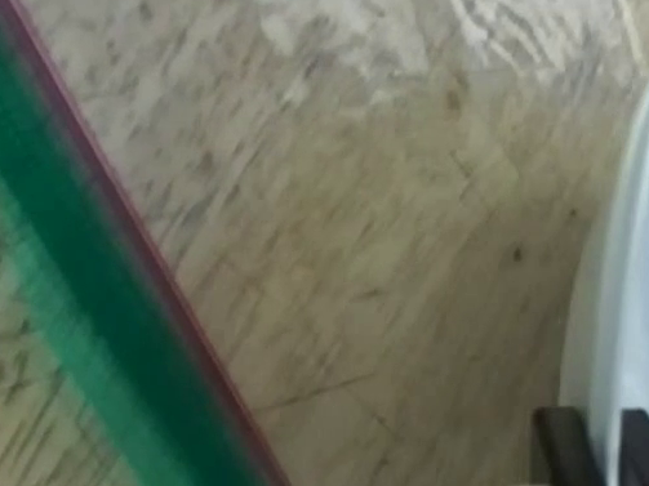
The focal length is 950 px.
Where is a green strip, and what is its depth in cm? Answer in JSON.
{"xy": [94, 252], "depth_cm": 15.3}
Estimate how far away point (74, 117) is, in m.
0.15
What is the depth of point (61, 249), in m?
0.15
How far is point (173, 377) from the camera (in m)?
0.17
